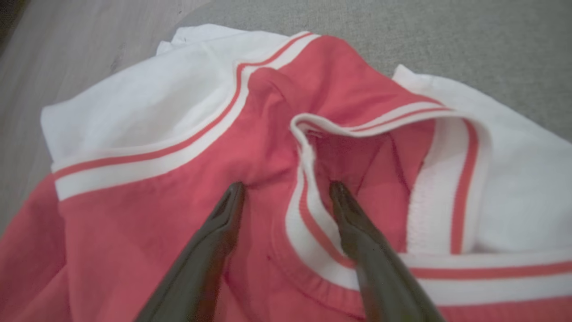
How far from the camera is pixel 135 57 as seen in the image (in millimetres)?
720

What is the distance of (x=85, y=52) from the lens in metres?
0.808

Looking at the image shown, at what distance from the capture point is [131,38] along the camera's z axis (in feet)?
2.493

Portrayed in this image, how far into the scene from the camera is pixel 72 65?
2.636ft

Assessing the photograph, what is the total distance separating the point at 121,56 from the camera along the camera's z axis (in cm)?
74.4

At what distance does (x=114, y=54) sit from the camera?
759mm
